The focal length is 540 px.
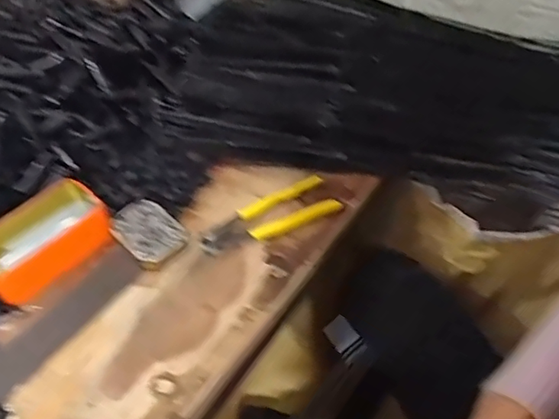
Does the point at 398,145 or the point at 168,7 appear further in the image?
the point at 168,7

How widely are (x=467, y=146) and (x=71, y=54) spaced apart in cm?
54.0

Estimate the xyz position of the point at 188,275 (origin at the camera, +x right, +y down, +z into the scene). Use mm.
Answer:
(-100, 72, 594)

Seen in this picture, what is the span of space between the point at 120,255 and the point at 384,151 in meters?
0.339

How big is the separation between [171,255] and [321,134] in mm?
240

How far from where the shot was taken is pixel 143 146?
0.720 meters

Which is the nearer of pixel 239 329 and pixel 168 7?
pixel 239 329

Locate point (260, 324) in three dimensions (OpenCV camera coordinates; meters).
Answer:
(-0.020, 0.116, 0.547)

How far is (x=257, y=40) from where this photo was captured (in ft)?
2.502

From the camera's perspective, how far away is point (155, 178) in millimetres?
660

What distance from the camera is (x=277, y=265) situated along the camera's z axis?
59.1cm

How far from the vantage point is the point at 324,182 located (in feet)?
2.151

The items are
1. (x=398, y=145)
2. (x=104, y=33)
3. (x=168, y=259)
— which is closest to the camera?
(x=168, y=259)

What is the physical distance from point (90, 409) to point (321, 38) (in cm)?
53.2

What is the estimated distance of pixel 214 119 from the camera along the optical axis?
71.3 cm

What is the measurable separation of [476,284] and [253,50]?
43.2cm

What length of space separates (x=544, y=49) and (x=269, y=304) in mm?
481

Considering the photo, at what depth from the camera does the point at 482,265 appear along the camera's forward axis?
0.638 metres

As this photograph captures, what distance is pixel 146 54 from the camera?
0.772 metres

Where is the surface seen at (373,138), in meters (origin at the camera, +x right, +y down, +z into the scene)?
(0.116, -0.088, 0.672)

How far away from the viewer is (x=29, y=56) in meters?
0.747

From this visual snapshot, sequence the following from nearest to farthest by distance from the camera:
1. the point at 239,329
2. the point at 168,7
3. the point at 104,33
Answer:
the point at 239,329
the point at 104,33
the point at 168,7

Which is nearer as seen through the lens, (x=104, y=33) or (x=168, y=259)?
(x=168, y=259)
